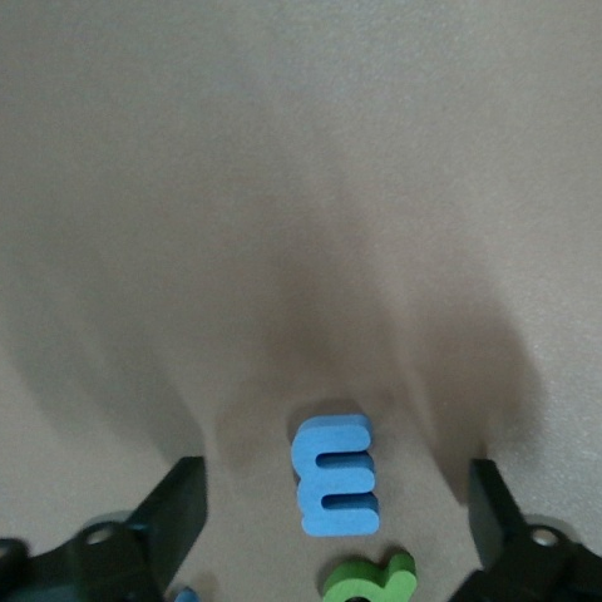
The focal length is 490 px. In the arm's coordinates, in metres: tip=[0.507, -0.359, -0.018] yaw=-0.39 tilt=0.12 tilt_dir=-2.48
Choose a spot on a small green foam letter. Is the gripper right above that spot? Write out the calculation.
Small green foam letter: at (371, 580)
Where the gripper would land: (337, 490)
Offset right in the picture ~ 0.012 m
Offset up in the picture ~ -0.021 m
Picture right, in the arm's axes = (cos(yaw), sin(yaw)) = (cos(-0.39), sin(-0.39)) = (0.925, -0.380)
Picture up, in the arm's axes = (-sin(yaw), cos(yaw)) = (0.380, 0.925)
Move = offset right * picture right + offset up * picture up = 0.012 * (0.925, -0.380) + (-0.021) * (0.380, 0.925) = (0.003, -0.024) m
Goal = tip + move = (0.507, -0.359) + (0.003, -0.024) = (0.510, -0.383) m
Length of the move = sqrt(0.003**2 + (-0.024)**2) = 0.024 m
Lined up (within 0.02 m)? 0.024 >= 0.02, so no
